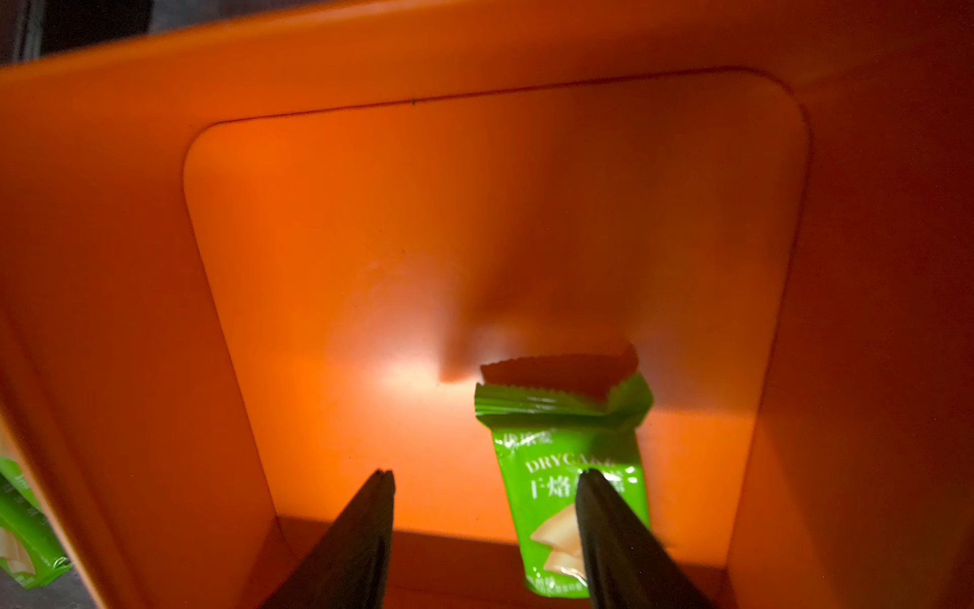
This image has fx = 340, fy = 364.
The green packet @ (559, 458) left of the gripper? Nope.
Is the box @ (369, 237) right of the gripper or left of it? Left, no doubt.
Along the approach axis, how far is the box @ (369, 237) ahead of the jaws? Looks like 4.3 centimetres.
